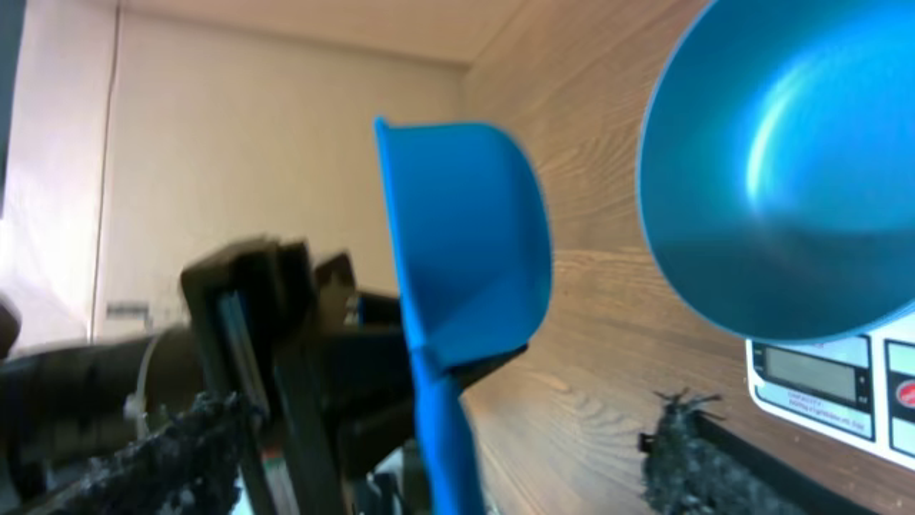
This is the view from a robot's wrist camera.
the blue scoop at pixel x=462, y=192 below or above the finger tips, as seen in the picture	above
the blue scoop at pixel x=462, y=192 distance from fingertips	6.1 centimetres
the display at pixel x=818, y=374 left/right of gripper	right
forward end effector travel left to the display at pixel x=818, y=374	13.8 centimetres
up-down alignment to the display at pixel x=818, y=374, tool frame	9.8 centimetres down
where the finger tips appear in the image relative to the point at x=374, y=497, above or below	above
